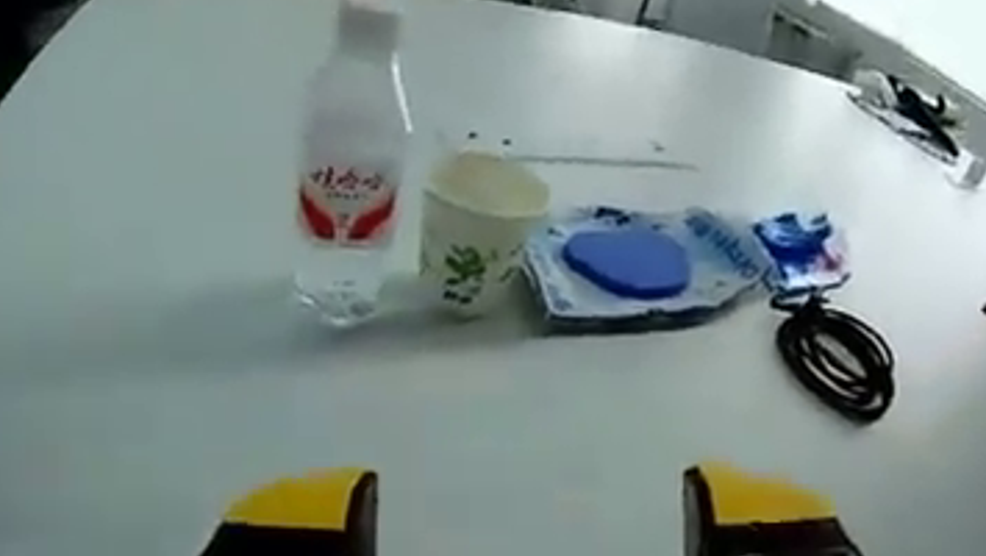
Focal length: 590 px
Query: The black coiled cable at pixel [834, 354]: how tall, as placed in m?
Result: 0.015 m
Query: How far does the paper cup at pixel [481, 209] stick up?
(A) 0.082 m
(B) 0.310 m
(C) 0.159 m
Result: (A) 0.082 m
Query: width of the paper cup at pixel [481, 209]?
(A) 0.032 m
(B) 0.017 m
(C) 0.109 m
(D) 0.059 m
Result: (D) 0.059 m
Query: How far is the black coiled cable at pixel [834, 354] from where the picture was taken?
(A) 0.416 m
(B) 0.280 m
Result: (A) 0.416 m
